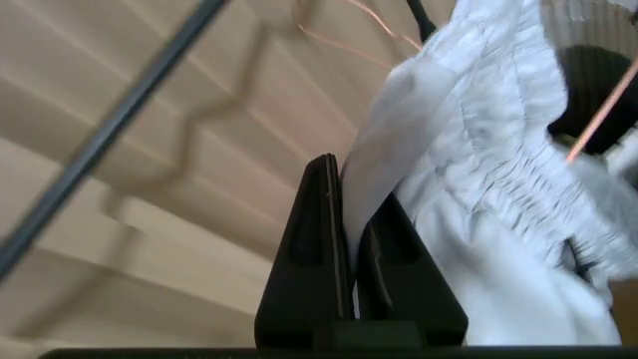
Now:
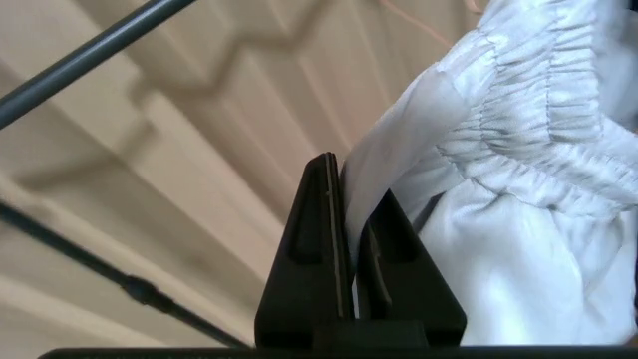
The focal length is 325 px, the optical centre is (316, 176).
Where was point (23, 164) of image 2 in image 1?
[15, 317]
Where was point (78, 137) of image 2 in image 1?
[63, 267]
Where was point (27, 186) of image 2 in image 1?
[26, 338]
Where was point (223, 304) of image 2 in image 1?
out of view
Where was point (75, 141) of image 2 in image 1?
[62, 272]
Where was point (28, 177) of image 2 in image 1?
[24, 327]
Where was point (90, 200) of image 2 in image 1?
[95, 324]
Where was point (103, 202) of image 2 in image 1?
[109, 320]
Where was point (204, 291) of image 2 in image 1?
out of view
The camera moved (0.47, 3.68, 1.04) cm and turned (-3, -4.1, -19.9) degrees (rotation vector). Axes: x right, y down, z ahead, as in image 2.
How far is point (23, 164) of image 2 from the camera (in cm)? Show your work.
Match in image 1: (15, 317)
Lens distortion: small
Corrected for the turn = (15, 317) rotated by (3, 4.1, 19.9) degrees = (34, 192)
Disparity in y = 192 - 164 = 28 px
Pixels from centre = 192 - 176 = 16 px
Depth = (focal length * move down - pixels from centre * move ahead) / disparity = (325 * 3.68 - 16 * 1.04) / 28 = (1196 - 16.64) / 28 = 1179.36 / 28 = 42.1 cm
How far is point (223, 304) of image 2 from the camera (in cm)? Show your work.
Match in image 1: out of view, so can't triangulate
Depth ≈ 71.0 cm
